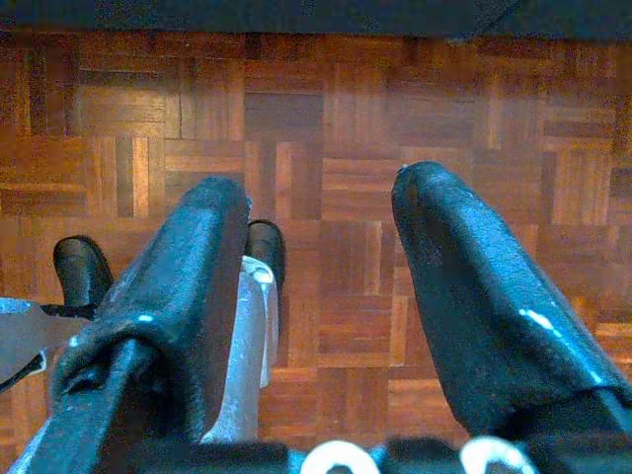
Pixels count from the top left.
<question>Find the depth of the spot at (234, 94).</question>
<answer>approx. 64.7 centimetres</answer>
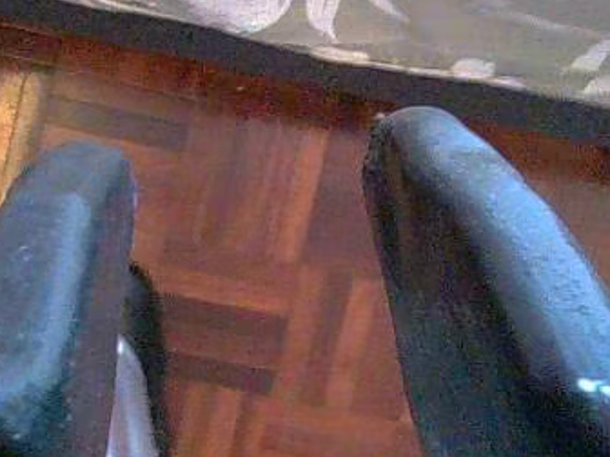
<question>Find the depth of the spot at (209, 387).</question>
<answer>approx. 68.3 centimetres</answer>
